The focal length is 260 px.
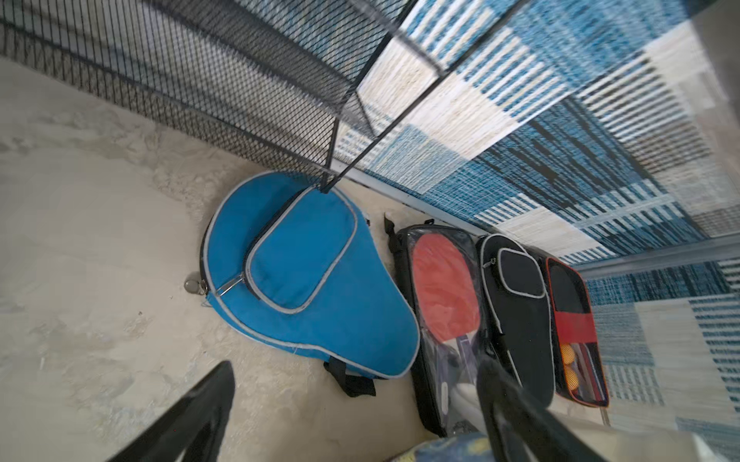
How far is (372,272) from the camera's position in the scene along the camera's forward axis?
33.7cm

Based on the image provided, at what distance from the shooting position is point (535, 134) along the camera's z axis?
1.189 feet

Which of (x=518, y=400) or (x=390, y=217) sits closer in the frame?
(x=518, y=400)

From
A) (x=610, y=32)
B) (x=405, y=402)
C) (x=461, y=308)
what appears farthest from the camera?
(x=461, y=308)

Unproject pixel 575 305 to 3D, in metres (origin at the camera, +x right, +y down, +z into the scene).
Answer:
(0.494, 0.174, 0.587)

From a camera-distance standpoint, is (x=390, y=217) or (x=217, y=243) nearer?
(x=217, y=243)

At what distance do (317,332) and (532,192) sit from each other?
44.1cm

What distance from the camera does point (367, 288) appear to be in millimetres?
327

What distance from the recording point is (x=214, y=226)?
0.882 ft

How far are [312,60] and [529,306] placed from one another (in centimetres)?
52.5

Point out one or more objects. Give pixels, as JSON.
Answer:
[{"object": "rack", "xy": [240, 80]}]

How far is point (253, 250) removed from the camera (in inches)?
9.95

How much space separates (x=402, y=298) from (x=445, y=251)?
0.417 ft

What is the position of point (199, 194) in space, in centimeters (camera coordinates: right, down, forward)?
(-17.8, -3.2, 29.2)

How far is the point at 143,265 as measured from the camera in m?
0.246

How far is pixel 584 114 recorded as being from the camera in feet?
1.075

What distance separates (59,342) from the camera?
0.671 ft

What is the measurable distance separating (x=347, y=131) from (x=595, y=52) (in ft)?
0.941
